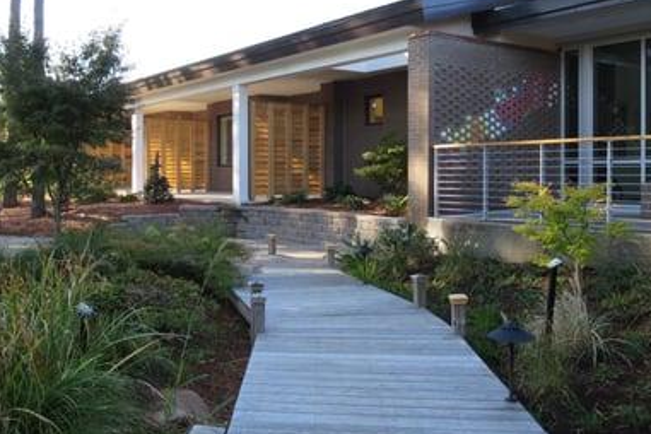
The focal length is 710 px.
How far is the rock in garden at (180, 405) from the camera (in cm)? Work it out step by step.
Edges: (156, 412), (211, 414)
Real size ≈ 32.1 cm
Size in pixels = √((211 - 156)² + (414 - 412)²) = 55 px
Distance from the camera = focal length · real size / size in pixels = 710 · 32.1 / 55 = 414.4 cm
